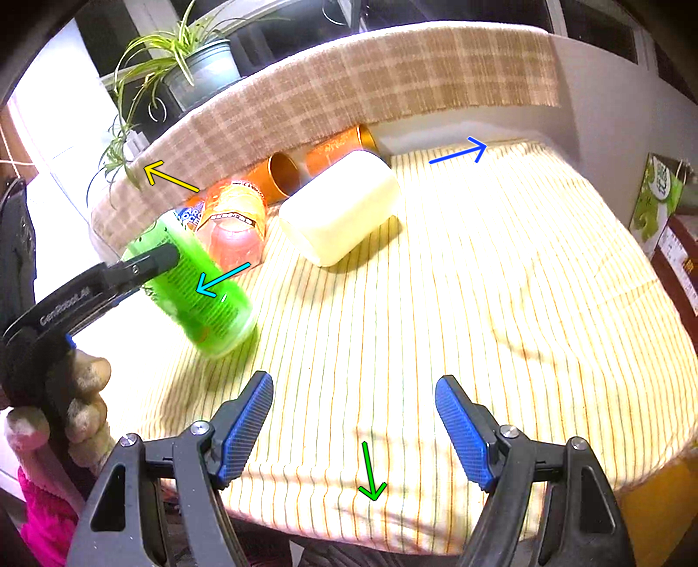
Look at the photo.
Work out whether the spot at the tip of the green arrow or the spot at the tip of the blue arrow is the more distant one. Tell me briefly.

My answer is the spot at the tip of the blue arrow.

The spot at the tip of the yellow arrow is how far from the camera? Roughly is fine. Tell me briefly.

Looks like 32 cm.

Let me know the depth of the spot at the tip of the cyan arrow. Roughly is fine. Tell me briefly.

17 cm from the camera.

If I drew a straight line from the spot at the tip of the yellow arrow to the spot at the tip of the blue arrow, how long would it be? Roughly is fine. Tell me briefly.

They're about 54 cm apart.

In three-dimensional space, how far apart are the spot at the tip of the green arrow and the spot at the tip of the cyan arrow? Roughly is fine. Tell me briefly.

Somewhere around 18 cm.

